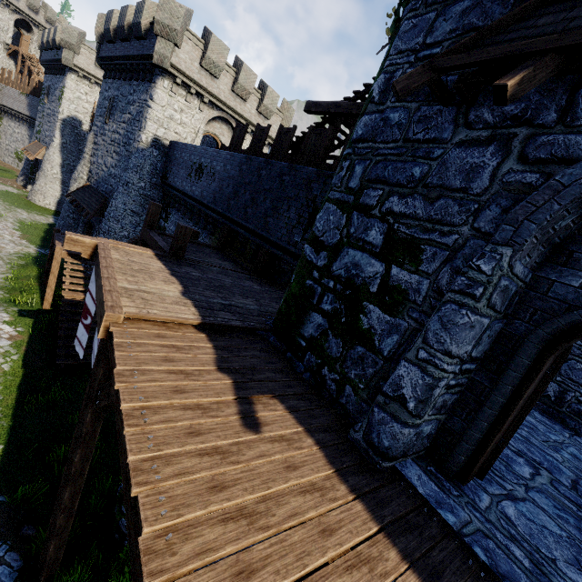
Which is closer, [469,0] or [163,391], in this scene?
[163,391]

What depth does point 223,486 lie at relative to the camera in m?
2.58

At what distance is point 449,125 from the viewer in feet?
12.8

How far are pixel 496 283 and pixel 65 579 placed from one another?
926cm

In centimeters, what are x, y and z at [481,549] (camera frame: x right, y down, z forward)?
(195, 264, 297)

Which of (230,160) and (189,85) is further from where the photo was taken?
(189,85)

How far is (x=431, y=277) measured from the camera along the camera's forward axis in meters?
3.73

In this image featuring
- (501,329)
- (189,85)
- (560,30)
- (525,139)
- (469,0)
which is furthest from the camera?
(189,85)

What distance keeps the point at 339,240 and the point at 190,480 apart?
13.1ft

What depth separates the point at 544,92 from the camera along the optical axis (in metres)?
3.13

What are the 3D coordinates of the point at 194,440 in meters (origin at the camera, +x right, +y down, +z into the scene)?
(-0.97, 1.50, 2.91)

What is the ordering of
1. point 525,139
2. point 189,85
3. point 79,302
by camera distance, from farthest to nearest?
point 189,85
point 79,302
point 525,139

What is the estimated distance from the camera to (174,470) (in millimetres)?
2537

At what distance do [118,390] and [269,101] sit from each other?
24282mm

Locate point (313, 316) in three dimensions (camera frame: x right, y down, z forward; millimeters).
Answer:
(402, 468, 5250)

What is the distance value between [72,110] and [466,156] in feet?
130

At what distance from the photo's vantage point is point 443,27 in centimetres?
422

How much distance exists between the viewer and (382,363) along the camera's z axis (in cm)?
405

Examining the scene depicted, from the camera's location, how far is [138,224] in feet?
63.4

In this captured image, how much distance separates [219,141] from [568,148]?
23.0 metres

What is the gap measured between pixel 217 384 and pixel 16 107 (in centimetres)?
5754

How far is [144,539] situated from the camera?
1994mm

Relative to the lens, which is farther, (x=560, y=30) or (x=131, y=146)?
(x=131, y=146)
